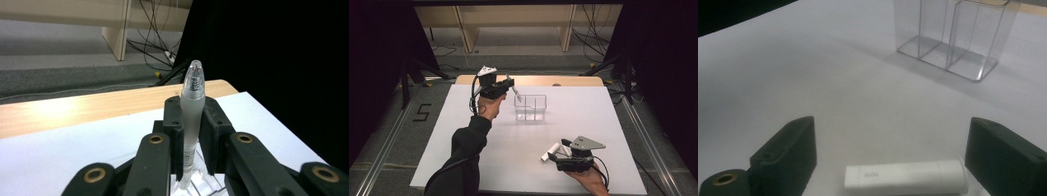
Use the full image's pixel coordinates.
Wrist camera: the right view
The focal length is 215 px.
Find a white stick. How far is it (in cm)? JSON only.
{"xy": [904, 177], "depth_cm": 15.4}
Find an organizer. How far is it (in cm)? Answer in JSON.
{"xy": [958, 29], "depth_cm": 22.3}
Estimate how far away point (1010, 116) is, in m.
0.21
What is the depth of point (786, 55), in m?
0.34
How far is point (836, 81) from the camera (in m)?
0.28
